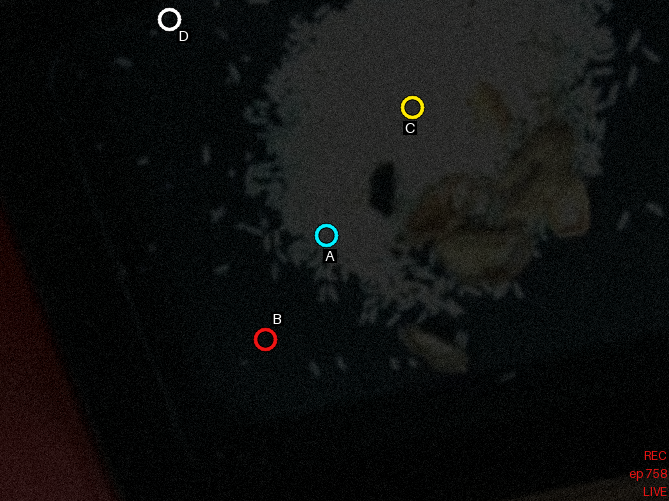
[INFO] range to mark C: 27 cm.
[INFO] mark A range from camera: 28 cm.
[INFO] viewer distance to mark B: 29 cm.
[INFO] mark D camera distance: 27 cm.
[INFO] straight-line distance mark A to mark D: 9 cm.
